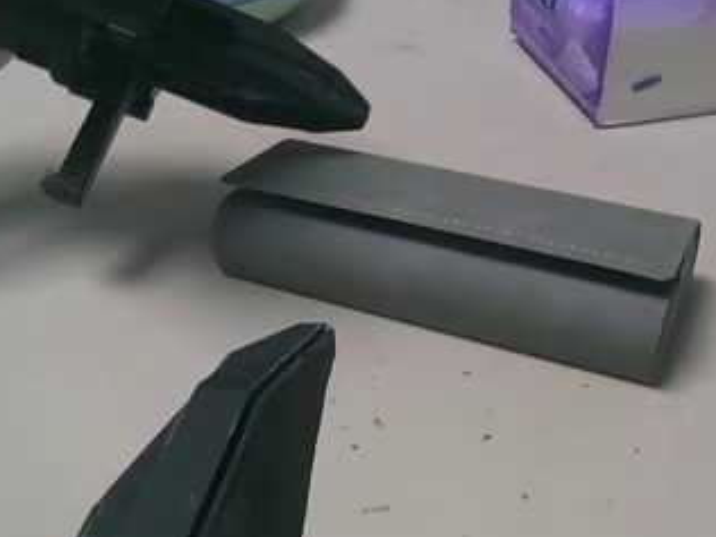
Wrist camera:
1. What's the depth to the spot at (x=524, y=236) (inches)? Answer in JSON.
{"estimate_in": 10.5}
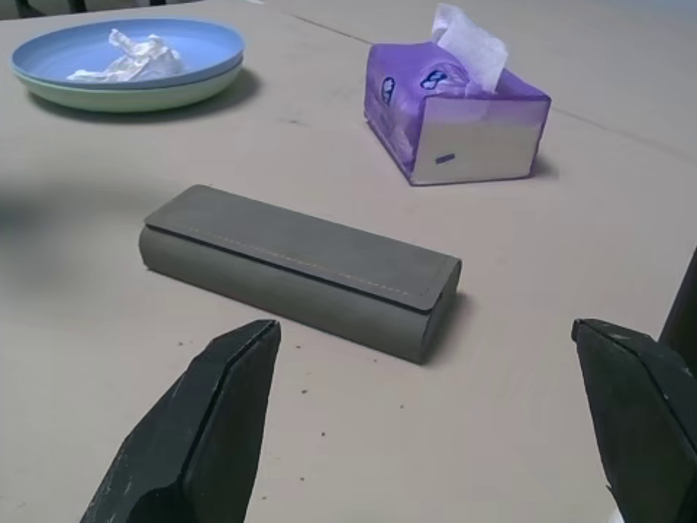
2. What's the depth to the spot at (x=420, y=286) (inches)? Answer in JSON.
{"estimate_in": 9.8}
